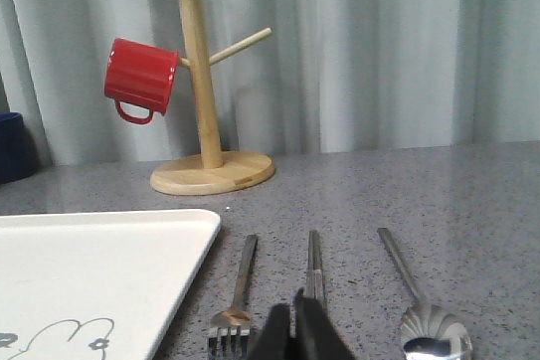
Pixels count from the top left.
Estimate the camera's range to the spoon. Tell me briefly.
Answer:
26.2 cm, roughly.
What is the remaining forward travel for the fingers to reach the fork near (229, 325)? Tell me briefly.
Answer:
13.6 cm or so.
How much do the fingers need to go left or right to get in line with the white plate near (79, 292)? Tell me briefly.
Answer:
My estimate is 15.3 cm left.
How far does the hand have to reach forward to get level with the white plate? Tell me briefly.
Answer:
It's 20.7 cm.
Gripper needs to go left or right to reach the fork near (229, 325)? Tell me briefly.
Answer:
Should be left.
